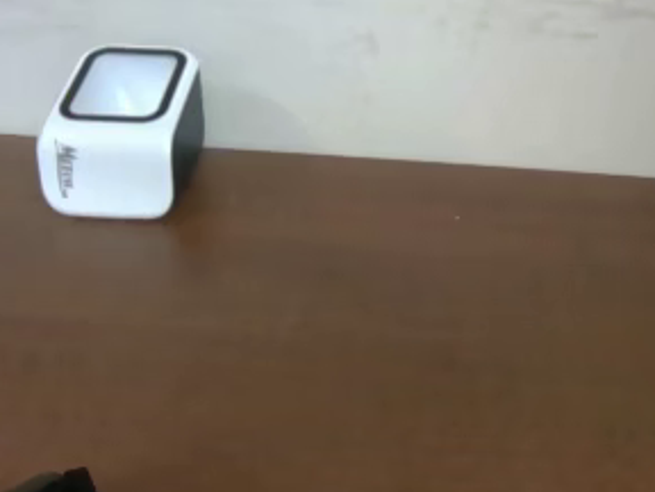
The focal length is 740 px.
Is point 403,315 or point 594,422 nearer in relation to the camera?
point 594,422

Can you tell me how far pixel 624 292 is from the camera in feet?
1.448

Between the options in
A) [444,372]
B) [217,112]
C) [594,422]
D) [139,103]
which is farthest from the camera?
[217,112]

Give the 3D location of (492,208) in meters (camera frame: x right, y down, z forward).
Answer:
(0.126, -0.028, 0.547)

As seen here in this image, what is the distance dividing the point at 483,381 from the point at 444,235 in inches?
6.22

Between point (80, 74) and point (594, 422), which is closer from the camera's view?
point (594, 422)

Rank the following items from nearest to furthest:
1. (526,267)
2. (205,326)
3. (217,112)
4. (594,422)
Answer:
(594,422) → (205,326) → (526,267) → (217,112)

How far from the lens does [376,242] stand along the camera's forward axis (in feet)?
1.658

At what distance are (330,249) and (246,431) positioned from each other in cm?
17.5

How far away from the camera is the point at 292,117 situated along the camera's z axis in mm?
633

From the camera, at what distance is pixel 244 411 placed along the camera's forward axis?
366 mm

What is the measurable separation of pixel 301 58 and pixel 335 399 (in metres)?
0.329

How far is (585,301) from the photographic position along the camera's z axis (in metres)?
0.435

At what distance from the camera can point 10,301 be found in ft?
1.500

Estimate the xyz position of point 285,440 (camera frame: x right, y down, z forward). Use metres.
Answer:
(-0.018, 0.089, 0.345)

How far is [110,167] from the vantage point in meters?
0.525

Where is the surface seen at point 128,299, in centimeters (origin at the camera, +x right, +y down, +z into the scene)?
(-11.3, 3.1, 45.5)

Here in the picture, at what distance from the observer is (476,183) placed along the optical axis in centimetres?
58.9

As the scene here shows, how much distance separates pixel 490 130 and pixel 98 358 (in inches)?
13.95

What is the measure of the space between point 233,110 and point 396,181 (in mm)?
154

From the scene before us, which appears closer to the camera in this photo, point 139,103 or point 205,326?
point 205,326

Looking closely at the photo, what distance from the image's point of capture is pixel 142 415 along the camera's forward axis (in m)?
0.367

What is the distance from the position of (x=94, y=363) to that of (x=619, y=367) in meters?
0.277
